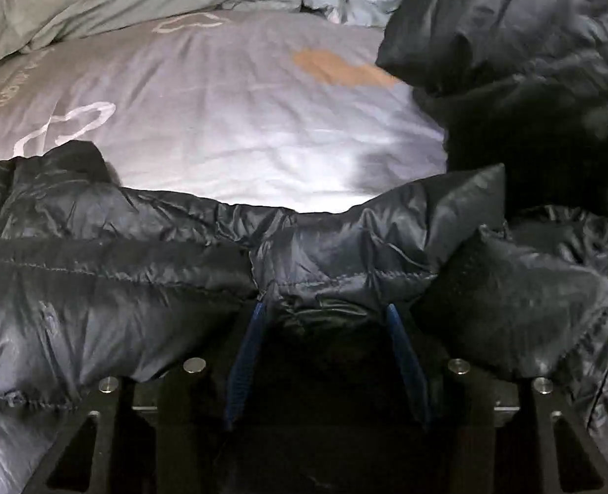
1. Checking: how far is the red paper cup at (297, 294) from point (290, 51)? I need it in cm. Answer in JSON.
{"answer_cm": null}
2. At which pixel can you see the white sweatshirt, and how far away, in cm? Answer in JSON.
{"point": null, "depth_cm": null}
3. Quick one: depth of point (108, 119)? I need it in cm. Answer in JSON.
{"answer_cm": 22.4}
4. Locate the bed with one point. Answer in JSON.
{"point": [235, 118]}
